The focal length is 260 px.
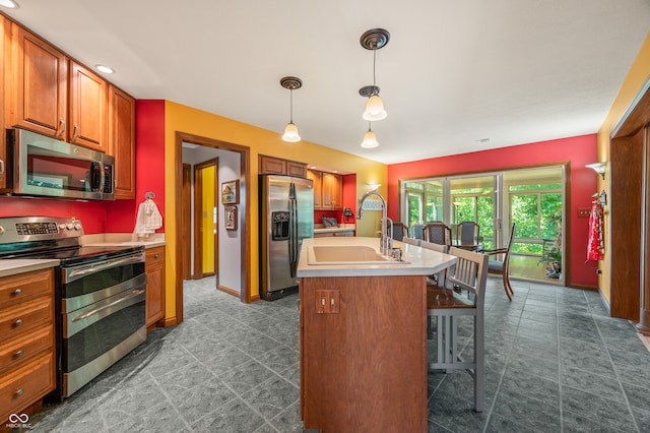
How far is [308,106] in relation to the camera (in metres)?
3.12

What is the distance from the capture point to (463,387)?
1.80 metres

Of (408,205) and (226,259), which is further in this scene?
(408,205)

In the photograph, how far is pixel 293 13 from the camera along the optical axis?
1694 mm

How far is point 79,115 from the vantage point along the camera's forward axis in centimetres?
221

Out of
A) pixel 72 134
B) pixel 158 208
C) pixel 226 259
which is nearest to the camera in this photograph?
pixel 72 134

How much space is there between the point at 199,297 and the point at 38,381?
227cm

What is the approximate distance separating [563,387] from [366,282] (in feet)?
5.58

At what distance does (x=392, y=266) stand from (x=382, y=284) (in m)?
0.10

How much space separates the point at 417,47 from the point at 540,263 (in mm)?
5867

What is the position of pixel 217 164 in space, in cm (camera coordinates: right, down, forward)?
(-171, -83, 419)

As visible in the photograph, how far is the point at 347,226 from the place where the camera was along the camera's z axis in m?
5.75

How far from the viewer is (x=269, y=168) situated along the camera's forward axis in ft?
12.9

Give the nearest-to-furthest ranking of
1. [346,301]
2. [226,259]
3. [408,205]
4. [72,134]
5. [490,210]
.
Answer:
[346,301], [72,134], [226,259], [490,210], [408,205]

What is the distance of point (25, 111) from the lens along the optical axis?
1807 mm

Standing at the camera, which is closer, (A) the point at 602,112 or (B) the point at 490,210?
(A) the point at 602,112

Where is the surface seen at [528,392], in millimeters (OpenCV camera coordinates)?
(1348, 1167, 1737)

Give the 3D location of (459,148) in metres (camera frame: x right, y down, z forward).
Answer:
(2.63, -1.32, 5.12)

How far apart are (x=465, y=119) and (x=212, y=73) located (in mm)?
3131

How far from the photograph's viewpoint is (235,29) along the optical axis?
1850mm

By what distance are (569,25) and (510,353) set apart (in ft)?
8.31

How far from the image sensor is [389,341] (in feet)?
4.40

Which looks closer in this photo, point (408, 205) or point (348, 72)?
point (348, 72)
